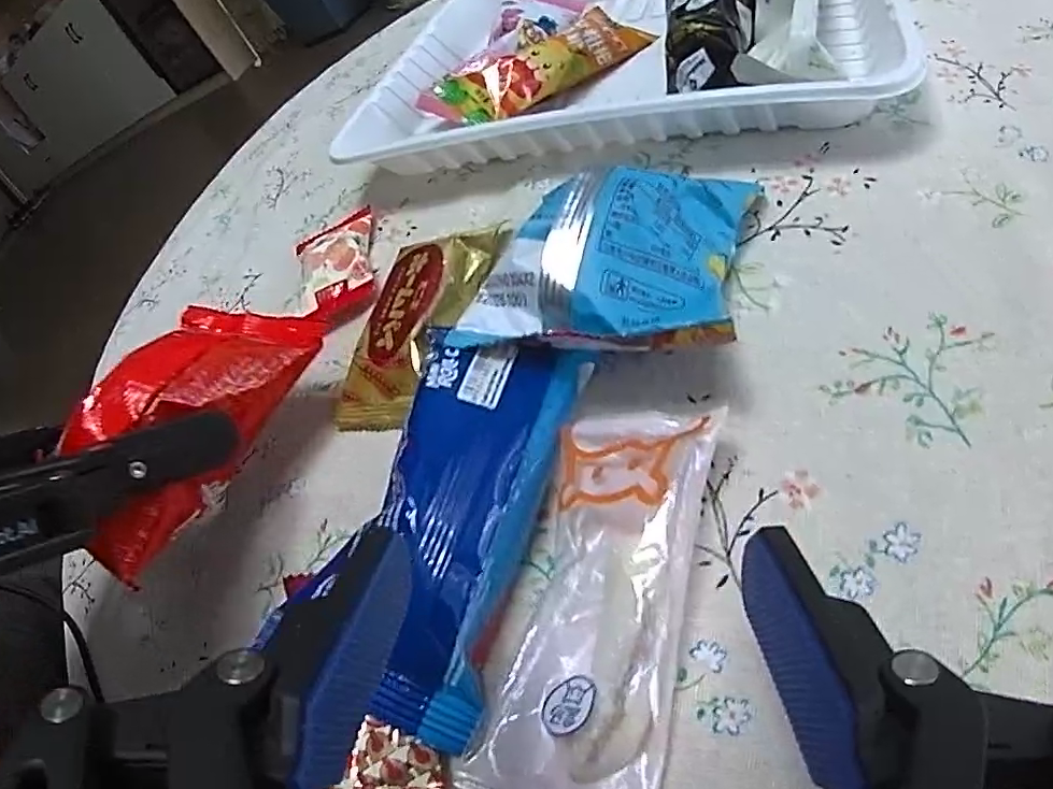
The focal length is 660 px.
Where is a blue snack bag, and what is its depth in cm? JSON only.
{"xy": [475, 456], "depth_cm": 17.0}
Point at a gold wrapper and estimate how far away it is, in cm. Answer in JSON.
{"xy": [435, 281], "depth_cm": 23.1}
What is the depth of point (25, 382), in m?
1.886
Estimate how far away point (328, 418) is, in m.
0.242
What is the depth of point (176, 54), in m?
2.605
